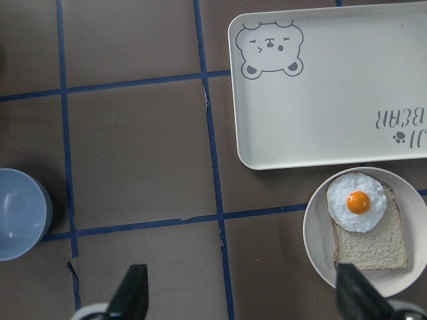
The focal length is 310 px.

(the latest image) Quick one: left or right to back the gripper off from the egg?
left
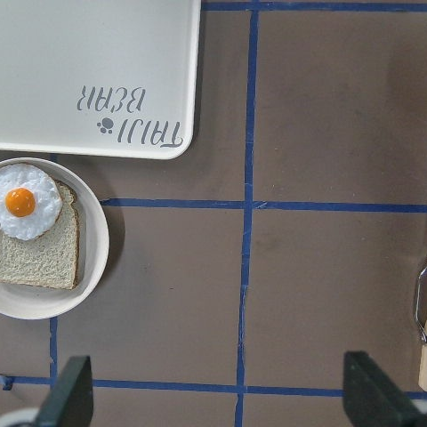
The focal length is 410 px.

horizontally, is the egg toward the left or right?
left
